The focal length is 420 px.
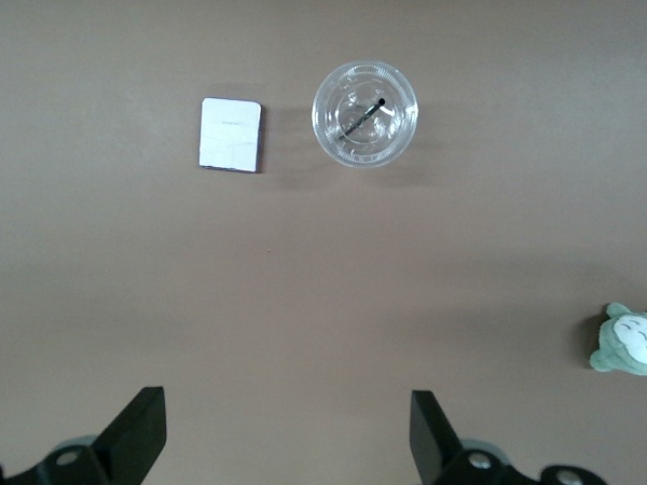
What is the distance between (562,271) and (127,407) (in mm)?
565

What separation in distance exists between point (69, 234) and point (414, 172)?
0.473 metres

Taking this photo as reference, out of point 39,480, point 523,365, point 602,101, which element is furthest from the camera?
point 523,365

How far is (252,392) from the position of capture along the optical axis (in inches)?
23.45

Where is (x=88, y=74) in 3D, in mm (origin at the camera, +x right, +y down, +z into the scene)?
(-301, -215, 530)

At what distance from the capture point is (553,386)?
1.894 ft

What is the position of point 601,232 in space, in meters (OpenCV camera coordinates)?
(0.360, -0.013, 0.540)

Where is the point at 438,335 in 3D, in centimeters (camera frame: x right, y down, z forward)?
(15.7, 12.8, 57.1)

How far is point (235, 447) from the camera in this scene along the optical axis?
61.2 cm

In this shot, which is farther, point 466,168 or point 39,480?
point 466,168

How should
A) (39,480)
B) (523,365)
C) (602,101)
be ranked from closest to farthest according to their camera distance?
(39,480)
(602,101)
(523,365)

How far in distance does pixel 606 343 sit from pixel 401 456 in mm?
318

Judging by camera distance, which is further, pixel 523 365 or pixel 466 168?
pixel 523 365

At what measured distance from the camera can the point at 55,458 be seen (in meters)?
0.104

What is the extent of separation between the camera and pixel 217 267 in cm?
56.7

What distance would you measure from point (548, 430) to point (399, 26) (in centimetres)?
58.3

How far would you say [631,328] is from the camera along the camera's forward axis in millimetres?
510

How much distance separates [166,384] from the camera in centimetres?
59.8

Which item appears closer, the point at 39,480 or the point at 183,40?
the point at 39,480

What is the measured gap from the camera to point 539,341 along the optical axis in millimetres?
567

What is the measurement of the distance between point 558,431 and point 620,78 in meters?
0.477

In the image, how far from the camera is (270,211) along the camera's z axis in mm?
552

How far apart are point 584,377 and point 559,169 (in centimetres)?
29.1
